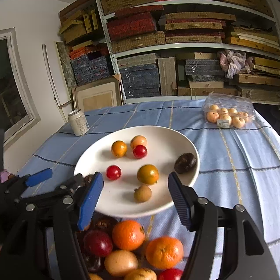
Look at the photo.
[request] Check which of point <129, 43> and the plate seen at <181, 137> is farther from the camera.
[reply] point <129, 43>
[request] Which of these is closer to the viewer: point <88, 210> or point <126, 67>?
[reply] point <88, 210>
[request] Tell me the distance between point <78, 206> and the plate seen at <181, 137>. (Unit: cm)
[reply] 27.0
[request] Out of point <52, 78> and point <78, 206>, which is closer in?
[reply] point <78, 206>
